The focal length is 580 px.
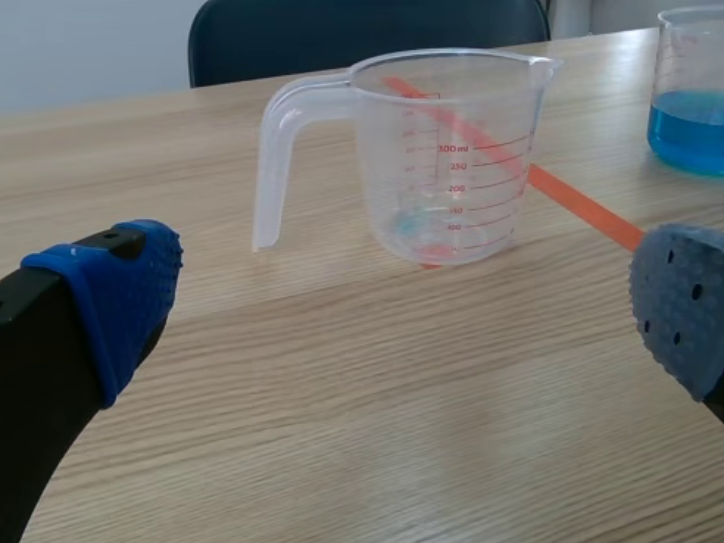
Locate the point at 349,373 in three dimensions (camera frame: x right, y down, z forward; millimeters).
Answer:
(-5, 39, 222)

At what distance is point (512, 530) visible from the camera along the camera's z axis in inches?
6.49

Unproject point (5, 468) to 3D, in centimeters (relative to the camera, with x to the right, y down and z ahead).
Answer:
(-4.4, 2.4, 7.1)

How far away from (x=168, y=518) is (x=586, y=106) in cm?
44.4

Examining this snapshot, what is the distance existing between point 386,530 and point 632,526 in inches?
2.71

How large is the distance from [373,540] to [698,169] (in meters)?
0.310

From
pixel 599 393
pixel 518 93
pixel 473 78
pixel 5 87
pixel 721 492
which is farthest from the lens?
pixel 5 87

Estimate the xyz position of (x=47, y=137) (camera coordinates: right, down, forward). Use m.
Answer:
(-0.263, -0.112, 0.473)

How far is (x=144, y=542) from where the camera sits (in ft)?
0.541

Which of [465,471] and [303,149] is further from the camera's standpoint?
[303,149]

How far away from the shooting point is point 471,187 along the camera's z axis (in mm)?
253

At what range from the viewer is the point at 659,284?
10.4 centimetres

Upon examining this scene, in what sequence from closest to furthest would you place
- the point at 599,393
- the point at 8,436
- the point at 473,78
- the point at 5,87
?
the point at 8,436, the point at 599,393, the point at 473,78, the point at 5,87

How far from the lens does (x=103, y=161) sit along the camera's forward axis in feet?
1.383

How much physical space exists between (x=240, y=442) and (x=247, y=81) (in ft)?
1.564

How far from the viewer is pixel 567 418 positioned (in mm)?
199

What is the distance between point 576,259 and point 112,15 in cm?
160.5

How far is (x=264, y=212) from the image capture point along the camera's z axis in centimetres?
28.0

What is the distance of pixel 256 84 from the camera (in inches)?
22.98

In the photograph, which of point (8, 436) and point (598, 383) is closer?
point (8, 436)

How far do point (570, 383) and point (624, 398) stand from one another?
18 millimetres

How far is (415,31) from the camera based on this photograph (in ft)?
2.288

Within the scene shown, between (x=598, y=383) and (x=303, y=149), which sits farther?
(x=303, y=149)
